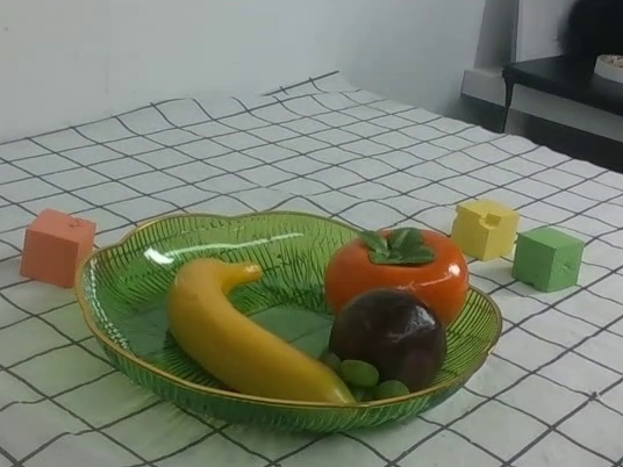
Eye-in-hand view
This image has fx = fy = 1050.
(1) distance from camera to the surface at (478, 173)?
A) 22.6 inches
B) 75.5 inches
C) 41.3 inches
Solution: C)
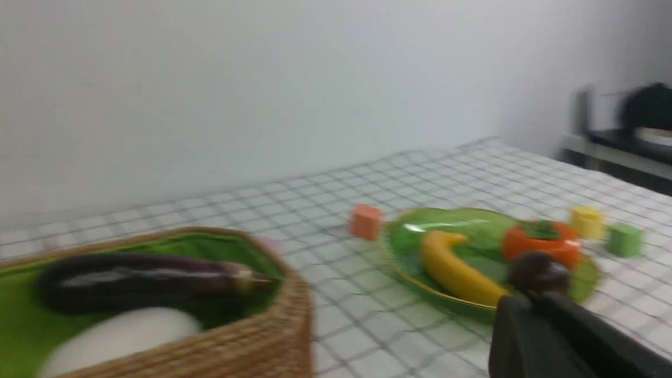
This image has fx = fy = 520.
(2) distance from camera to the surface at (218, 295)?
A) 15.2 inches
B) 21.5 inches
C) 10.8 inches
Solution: A)
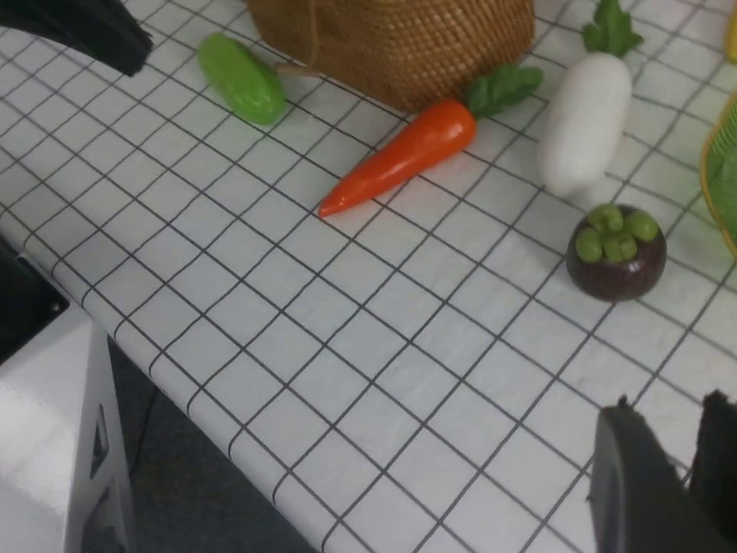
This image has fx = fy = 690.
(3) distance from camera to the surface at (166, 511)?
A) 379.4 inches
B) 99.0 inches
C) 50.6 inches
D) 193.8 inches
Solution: C)
